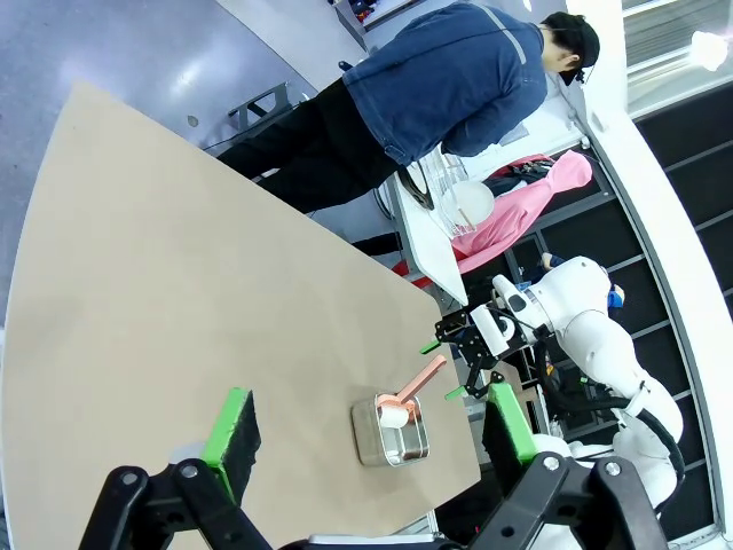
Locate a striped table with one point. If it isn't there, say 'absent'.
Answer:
absent
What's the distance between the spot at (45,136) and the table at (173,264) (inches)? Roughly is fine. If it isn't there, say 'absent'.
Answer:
about 43 in
